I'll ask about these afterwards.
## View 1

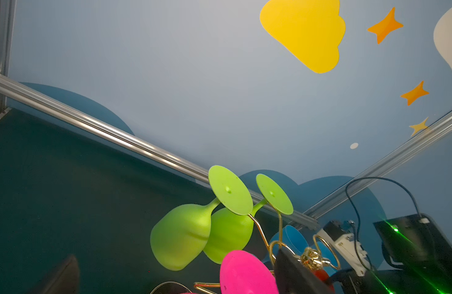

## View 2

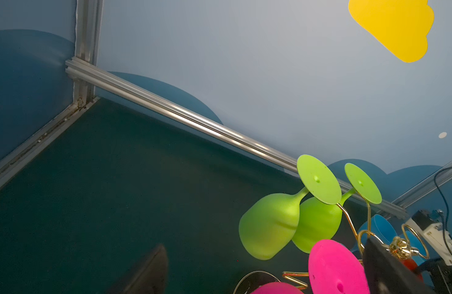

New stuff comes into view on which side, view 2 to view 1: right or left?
right
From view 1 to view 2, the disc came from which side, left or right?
left
